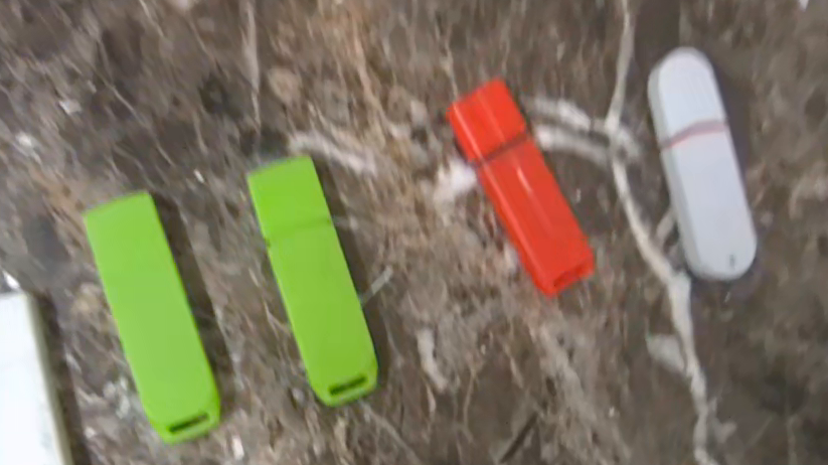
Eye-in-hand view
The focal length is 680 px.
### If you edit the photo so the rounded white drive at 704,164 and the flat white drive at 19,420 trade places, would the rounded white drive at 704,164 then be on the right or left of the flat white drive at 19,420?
left

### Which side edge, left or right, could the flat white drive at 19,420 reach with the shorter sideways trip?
left

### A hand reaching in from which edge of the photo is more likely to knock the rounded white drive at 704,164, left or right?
right

